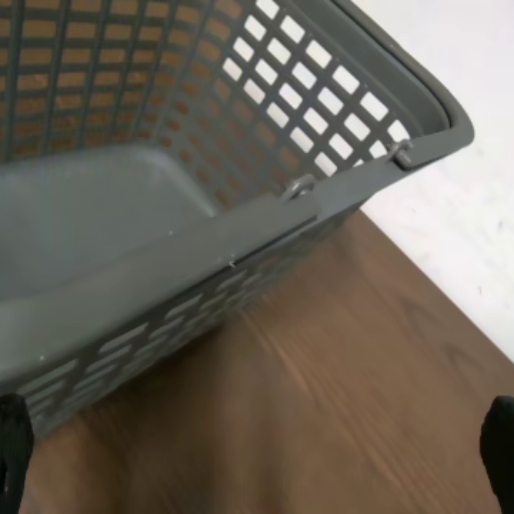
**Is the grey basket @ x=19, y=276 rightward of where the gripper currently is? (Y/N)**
N

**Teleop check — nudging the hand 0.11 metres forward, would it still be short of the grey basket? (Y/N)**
Y

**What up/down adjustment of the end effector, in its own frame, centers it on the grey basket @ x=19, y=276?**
down by 0.105 metres

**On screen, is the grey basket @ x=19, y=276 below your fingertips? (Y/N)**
N

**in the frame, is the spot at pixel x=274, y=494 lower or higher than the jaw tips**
lower

